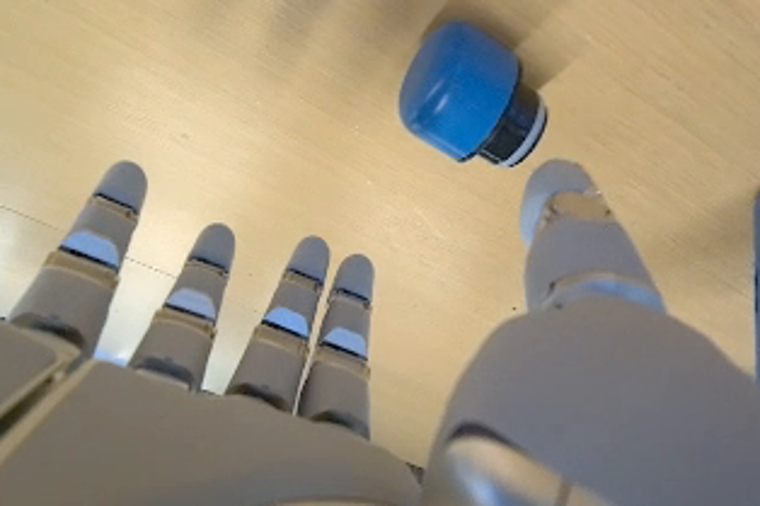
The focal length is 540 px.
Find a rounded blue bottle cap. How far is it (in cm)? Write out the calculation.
Position in the image: (465, 102)
Opposite edges: (414, 60), (535, 140)
Apparent size = √((535 − 414)² + (140 − 60)²) = 145 px
Real size ≈ 6.0 cm
Depth = focal length × real size / apparent size = 540 × 6.0 / 145 = 22.3 cm
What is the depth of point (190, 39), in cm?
28.3
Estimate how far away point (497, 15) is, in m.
0.220
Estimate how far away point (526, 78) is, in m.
0.243
